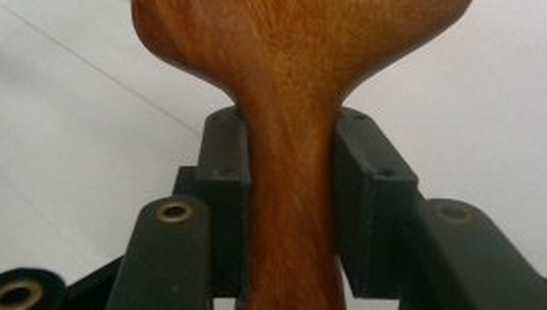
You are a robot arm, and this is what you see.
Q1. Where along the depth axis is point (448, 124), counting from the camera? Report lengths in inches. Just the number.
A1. 9.9

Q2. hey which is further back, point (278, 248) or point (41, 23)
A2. point (41, 23)

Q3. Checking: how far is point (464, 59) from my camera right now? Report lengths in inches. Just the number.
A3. 10.8

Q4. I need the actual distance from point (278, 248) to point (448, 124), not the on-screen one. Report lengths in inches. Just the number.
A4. 7.7

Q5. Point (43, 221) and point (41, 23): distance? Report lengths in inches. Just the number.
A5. 7.1

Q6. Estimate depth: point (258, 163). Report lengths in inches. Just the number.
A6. 3.3

